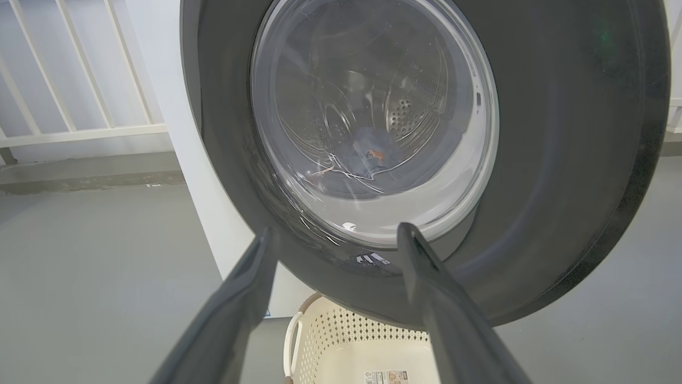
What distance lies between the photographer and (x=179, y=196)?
113.2cm

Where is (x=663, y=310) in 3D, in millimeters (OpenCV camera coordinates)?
(669, 247, 572)

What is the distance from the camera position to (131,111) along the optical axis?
1.092 metres

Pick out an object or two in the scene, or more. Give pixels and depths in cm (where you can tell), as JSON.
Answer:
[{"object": "door", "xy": [565, 121]}, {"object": "basket", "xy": [335, 350], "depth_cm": 56.9}]

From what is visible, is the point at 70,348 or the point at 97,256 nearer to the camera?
the point at 70,348

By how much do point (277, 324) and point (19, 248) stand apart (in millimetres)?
943

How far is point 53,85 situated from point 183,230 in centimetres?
73.1

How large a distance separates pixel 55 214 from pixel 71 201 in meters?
0.092

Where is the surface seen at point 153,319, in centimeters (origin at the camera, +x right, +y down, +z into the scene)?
(-41.7, 28.5, 66.1)

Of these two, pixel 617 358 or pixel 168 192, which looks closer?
pixel 617 358

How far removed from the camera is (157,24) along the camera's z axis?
1.114 feet

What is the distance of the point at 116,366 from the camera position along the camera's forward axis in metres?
0.573

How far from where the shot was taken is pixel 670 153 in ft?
3.741

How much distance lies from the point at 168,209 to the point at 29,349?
529 mm

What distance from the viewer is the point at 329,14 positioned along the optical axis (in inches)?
13.80

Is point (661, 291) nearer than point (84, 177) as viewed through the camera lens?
Yes

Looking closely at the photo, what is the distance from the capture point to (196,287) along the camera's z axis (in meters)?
0.739

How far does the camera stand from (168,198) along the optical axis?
1.120m
